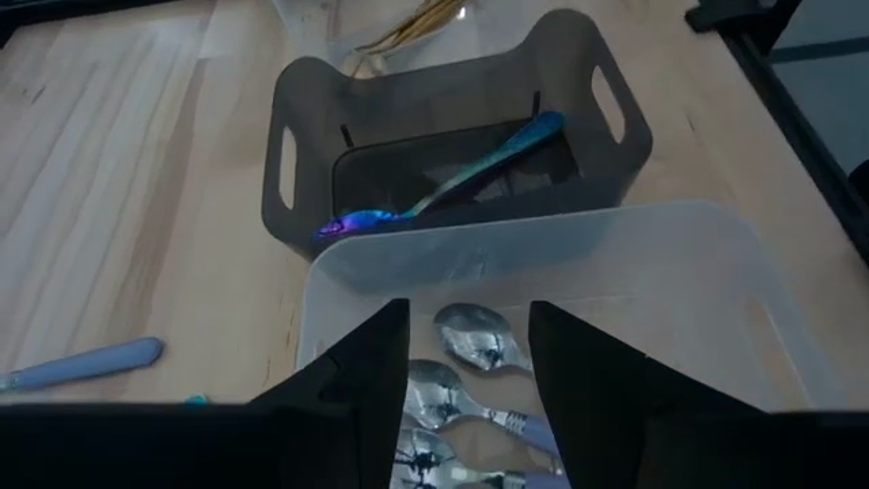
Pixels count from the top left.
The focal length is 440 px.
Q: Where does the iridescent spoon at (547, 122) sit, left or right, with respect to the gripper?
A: Right
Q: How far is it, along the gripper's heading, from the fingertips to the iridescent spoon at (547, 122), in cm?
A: 23.5 cm
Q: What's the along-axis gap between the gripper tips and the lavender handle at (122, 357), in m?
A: 0.137 m
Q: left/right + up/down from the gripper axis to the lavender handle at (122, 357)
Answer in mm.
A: Left 209 mm, down 103 mm
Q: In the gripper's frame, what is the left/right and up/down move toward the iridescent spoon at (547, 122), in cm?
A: Right 6.9 cm, up 3.2 cm
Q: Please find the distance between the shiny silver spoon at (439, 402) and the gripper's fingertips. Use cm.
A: 14.4 cm
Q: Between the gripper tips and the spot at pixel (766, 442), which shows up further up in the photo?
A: The gripper tips
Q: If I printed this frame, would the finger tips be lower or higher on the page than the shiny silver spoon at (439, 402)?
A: Higher
